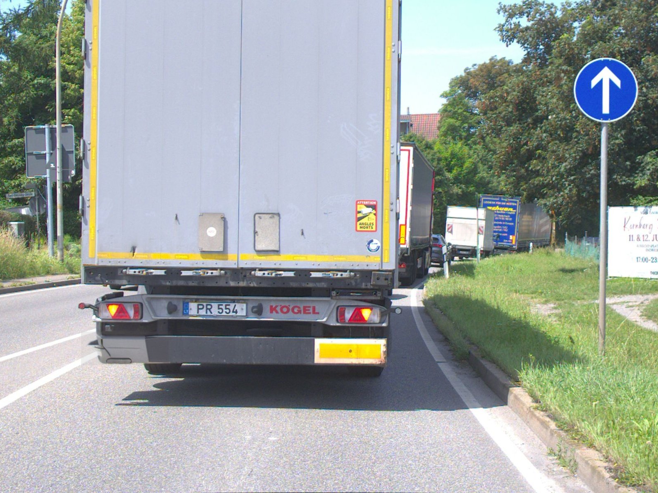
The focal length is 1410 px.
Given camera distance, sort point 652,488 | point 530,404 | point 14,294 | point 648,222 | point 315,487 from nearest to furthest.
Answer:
point 652,488 < point 315,487 < point 530,404 < point 14,294 < point 648,222

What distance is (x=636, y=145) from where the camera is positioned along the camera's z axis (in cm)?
3851

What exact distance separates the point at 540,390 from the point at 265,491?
3.80 meters

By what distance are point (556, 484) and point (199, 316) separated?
394 cm

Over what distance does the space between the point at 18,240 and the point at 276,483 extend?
88.4 ft

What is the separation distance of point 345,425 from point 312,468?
201cm

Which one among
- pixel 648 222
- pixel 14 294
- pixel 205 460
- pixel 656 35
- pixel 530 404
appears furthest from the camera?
pixel 656 35

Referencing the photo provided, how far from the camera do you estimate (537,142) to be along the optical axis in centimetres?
4621

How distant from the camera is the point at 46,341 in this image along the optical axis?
57.8ft

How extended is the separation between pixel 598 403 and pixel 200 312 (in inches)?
128

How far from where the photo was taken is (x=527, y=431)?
1057cm

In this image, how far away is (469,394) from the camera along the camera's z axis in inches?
506

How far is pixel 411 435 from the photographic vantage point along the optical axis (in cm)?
1035

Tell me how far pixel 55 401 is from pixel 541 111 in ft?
121

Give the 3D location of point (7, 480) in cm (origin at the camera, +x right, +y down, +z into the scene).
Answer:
(-189, 136, 824)

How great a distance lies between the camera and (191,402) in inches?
462

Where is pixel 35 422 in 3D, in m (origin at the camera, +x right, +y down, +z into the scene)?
(-2.19, 1.31, 10.50)

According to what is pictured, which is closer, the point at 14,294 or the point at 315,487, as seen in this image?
the point at 315,487

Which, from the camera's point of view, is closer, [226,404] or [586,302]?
[226,404]

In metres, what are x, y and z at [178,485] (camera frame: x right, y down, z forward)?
(-0.87, 1.38, 8.17)

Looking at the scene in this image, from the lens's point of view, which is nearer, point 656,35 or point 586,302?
point 586,302

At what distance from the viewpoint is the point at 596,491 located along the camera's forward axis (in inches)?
321

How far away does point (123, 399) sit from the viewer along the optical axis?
11814mm
